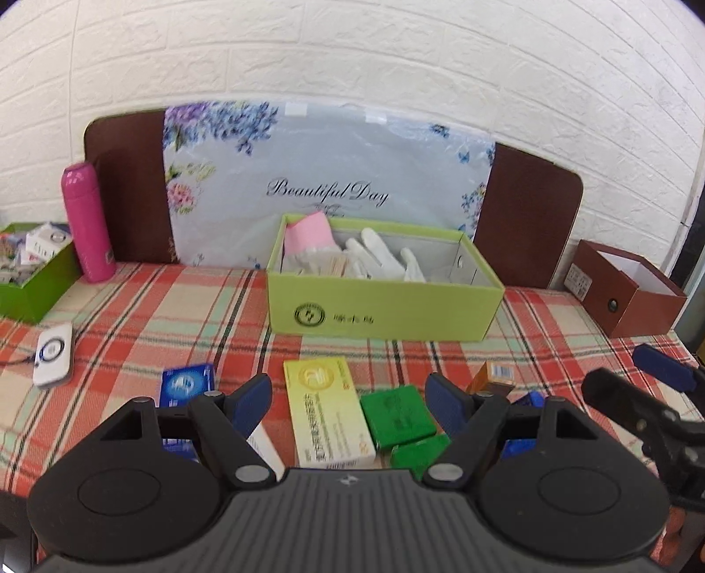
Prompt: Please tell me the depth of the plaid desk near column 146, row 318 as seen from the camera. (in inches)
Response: 14.4in

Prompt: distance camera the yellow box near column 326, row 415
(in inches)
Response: 11.1in

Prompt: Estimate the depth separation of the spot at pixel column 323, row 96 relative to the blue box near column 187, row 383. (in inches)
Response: 4.1in

